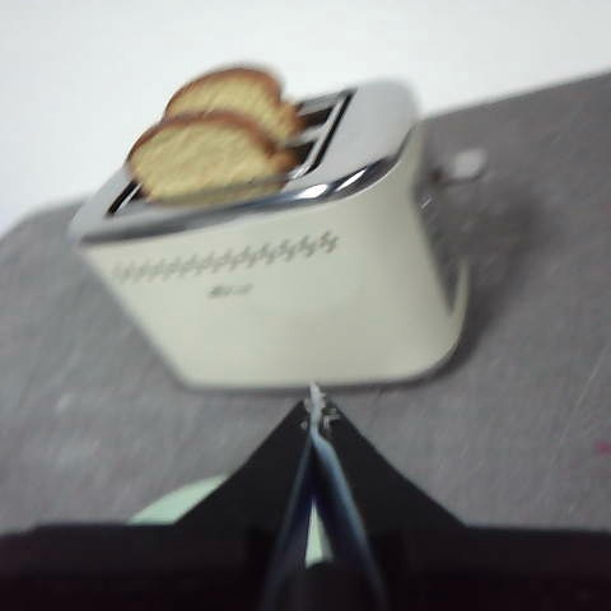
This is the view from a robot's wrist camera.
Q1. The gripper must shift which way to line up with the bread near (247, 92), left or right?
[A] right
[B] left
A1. B

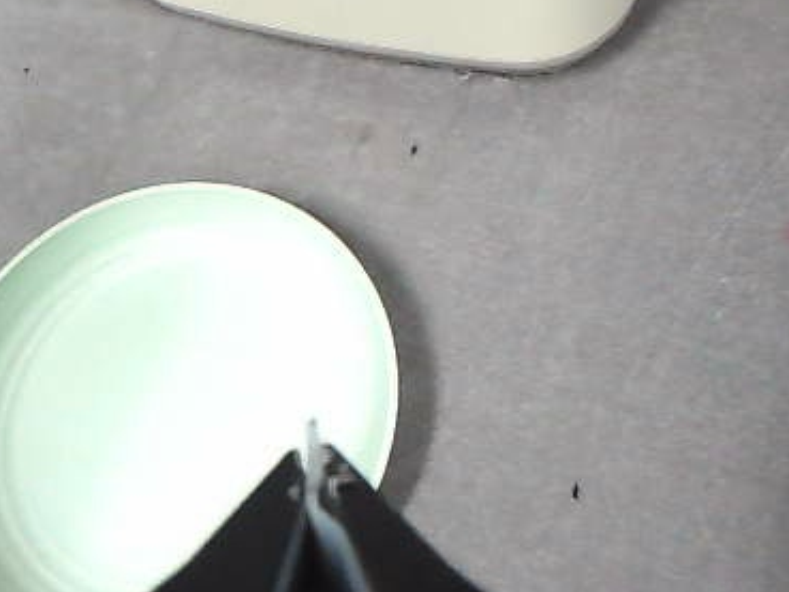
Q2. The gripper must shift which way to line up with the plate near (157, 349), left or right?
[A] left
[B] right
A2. A

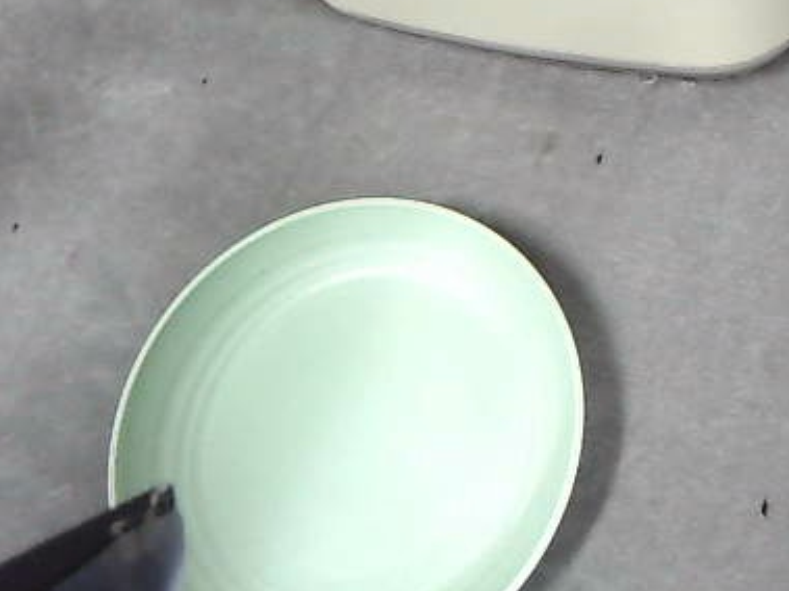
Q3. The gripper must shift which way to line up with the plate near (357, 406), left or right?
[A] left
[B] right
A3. A

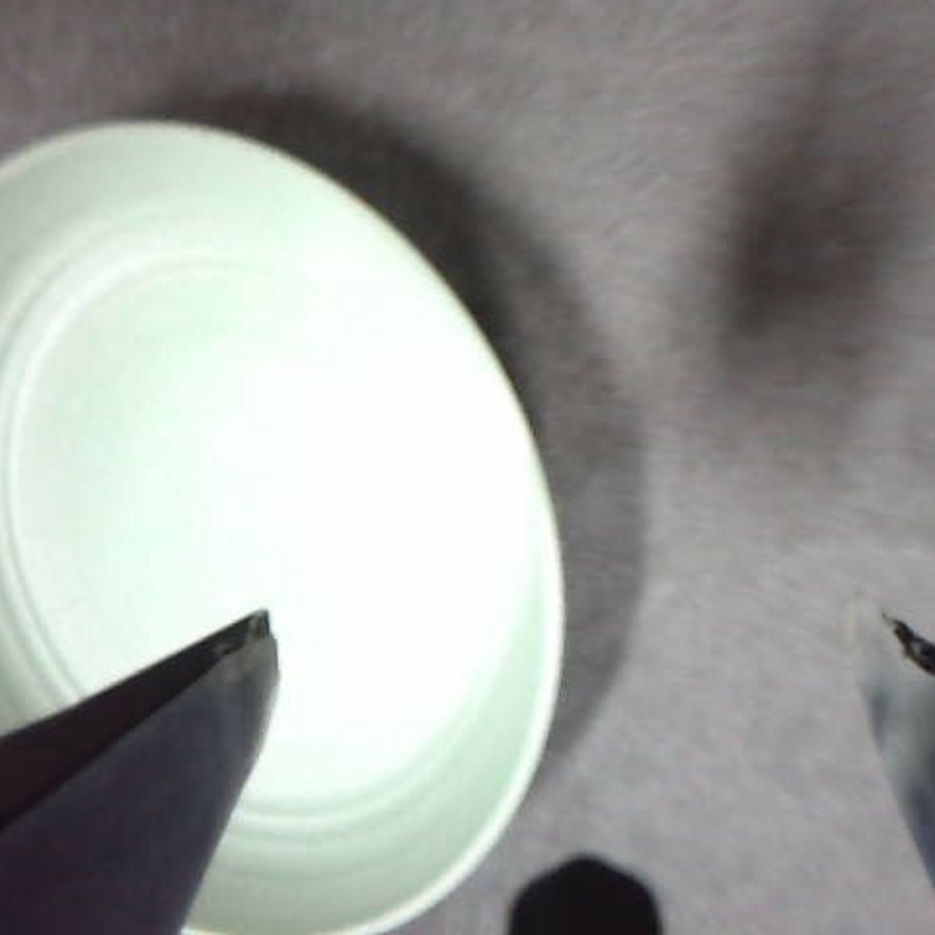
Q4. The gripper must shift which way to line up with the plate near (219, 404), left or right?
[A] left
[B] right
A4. A

